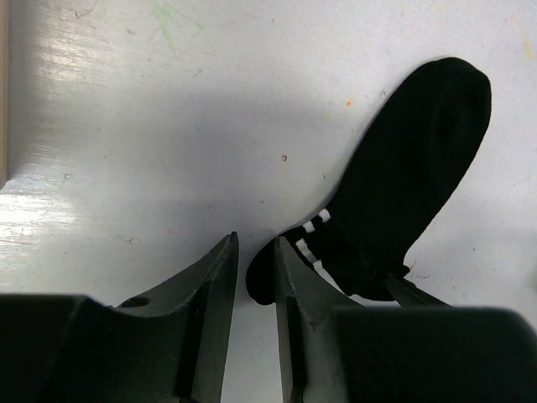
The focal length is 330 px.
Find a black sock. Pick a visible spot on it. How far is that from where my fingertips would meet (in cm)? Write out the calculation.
Where the fingertips would meet: at (254, 242), depth ≈ 14.9 cm
Black sock: at (414, 154), depth ≈ 18.0 cm
Forward = object depth − fingertip depth = 18.0 − 14.9 = 3.1 cm
Right of the fingertips ≈ 8.7 cm
Down from the fingertips ≈ -4.5 cm
Total distance = √(forward² + right² + down²) = √(3.1² + 8.7² + (-4.5)²) = 10.3 cm
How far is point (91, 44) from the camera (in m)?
0.11
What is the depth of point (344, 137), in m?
0.16
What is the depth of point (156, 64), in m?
0.12
